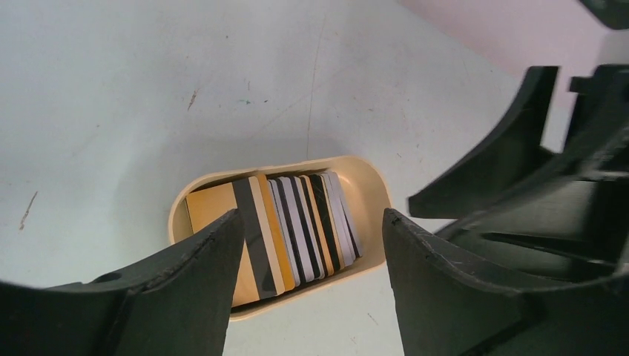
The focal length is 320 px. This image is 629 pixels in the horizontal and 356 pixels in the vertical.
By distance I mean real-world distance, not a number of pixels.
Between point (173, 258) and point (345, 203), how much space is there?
228mm

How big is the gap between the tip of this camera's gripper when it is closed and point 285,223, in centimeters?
10.4

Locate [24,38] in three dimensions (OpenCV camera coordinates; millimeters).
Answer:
(-213, -103, 231)

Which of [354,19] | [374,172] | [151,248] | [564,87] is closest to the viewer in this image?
[151,248]

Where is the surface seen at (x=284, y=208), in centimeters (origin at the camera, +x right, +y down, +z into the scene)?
(-2.5, 2.4, 25.3)

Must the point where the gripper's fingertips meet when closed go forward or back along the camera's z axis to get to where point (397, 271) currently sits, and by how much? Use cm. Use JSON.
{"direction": "back", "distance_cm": 2.8}

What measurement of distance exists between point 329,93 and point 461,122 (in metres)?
0.218

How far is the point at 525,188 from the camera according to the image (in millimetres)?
143

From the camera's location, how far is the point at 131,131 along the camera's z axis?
24.8cm

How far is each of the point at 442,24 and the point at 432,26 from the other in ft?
0.062

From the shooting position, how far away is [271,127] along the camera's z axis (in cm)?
30.7

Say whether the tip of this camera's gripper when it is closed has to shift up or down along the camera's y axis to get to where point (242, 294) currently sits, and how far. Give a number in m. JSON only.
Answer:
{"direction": "down", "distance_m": 0.062}

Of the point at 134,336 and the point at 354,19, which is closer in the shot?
the point at 134,336

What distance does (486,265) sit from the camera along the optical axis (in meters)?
0.081

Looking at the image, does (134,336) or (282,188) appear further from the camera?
(282,188)

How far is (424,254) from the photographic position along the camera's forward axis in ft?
0.305

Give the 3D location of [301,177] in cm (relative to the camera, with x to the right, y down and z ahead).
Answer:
(-1.2, -0.1, 26.9)

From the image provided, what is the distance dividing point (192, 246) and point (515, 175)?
19.7 cm

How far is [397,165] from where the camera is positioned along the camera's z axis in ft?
1.223

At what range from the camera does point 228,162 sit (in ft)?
0.914

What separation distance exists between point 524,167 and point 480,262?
0.488ft

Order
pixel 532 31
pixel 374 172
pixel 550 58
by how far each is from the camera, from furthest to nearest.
pixel 550 58 > pixel 532 31 > pixel 374 172

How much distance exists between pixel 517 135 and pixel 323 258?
0.163 metres

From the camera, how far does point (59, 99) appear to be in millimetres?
230

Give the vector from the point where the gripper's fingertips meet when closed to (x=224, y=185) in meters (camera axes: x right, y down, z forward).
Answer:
(-0.065, -0.013, 0.083)

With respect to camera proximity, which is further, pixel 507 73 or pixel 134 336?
pixel 507 73

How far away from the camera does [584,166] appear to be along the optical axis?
12.5 cm
